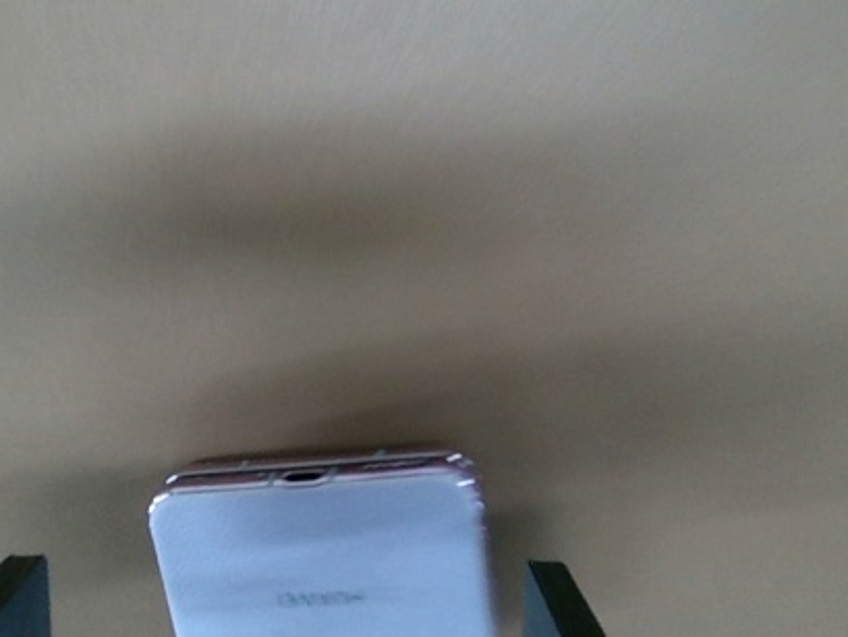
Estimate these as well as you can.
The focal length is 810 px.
What's the move from fingertips to the pale phone at x=328, y=588, per gripper axis, in centimeters?

Right: 0.8cm, down: 0.8cm and forward: 1.3cm.

